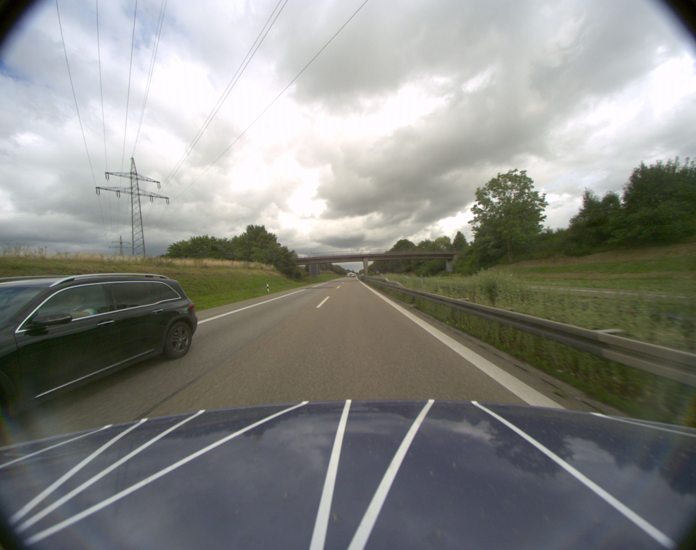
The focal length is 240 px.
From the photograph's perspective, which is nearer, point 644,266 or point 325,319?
point 325,319

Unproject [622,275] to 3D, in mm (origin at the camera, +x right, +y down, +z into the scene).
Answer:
(19884, -134, 17767)

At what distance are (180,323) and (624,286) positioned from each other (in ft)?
82.1

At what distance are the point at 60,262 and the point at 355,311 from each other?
14.7 m

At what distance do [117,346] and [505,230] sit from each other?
37.5 m

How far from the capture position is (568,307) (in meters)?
5.31

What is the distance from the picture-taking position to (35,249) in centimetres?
1167

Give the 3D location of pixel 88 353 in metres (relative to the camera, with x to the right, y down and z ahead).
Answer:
(-3.38, 0.98, 3.17)

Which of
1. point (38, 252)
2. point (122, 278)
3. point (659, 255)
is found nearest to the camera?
point (38, 252)

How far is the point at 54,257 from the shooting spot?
1271cm

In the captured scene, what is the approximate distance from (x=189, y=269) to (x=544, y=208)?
39844mm

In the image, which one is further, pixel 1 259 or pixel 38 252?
pixel 38 252

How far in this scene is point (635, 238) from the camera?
1847cm

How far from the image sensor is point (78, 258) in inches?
513

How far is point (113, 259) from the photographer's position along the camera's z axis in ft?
49.4

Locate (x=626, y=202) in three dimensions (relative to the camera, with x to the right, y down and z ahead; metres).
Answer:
(21.86, -5.95, 19.27)

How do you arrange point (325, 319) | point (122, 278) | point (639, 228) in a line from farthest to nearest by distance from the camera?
point (639, 228) > point (122, 278) > point (325, 319)

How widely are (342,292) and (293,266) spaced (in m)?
36.4

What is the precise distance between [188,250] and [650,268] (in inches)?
2803

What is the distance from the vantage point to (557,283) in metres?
22.1

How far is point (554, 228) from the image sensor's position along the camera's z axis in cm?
2959

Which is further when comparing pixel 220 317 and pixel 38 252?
pixel 38 252

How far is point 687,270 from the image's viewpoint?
14598mm
